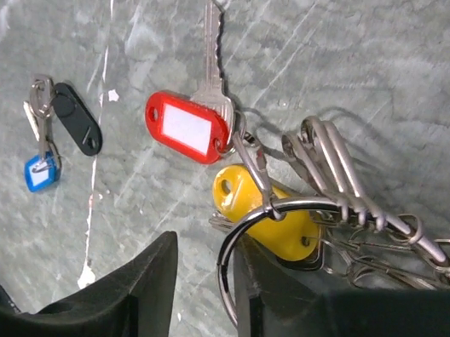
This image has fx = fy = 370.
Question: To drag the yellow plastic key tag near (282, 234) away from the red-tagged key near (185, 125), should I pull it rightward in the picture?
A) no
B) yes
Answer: B)

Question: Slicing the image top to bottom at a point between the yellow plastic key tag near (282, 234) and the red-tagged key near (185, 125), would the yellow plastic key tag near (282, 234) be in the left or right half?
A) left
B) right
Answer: B)

